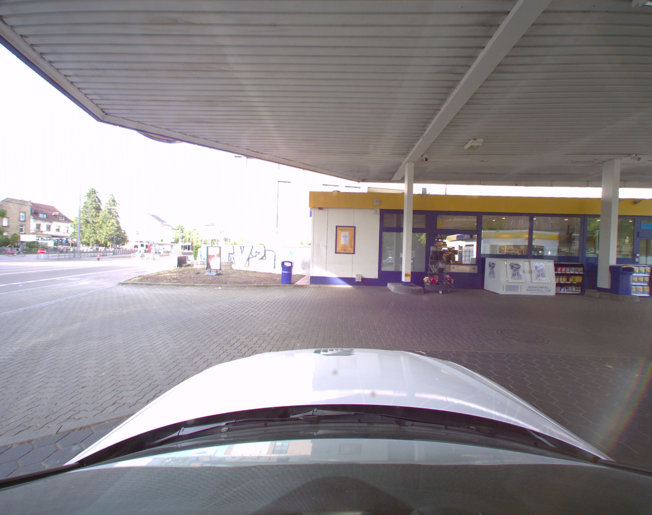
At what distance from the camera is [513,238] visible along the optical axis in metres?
13.6

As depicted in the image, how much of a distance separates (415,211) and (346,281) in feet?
12.2

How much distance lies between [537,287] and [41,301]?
16.2 m

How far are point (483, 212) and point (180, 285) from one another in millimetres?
12248

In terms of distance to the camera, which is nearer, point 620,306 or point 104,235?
point 620,306

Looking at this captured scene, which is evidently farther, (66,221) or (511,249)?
(66,221)

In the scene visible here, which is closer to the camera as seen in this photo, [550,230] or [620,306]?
[620,306]

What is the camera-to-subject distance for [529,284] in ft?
27.0

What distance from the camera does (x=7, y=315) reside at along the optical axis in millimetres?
6074

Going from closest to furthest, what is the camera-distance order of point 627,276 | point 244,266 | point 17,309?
1. point 17,309
2. point 627,276
3. point 244,266

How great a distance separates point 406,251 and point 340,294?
2.71m

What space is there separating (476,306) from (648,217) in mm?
8632

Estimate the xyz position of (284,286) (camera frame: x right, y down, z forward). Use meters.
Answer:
(-1.79, 1.16, 9.38)

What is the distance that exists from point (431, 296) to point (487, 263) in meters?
3.19

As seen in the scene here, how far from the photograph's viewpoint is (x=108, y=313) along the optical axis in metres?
6.11

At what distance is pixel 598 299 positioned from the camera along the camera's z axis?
766 cm

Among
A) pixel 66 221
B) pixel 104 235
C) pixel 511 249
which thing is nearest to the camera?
pixel 511 249

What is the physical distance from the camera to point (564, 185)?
10574 millimetres

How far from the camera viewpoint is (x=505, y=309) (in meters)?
6.35

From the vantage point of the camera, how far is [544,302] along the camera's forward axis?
23.4ft

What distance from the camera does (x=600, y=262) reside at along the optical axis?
27.7ft

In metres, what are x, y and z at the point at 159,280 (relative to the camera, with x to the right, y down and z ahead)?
(-7.87, 1.12, 11.19)

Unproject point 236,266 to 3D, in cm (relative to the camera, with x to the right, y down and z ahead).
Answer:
(-709, 77, 1847)
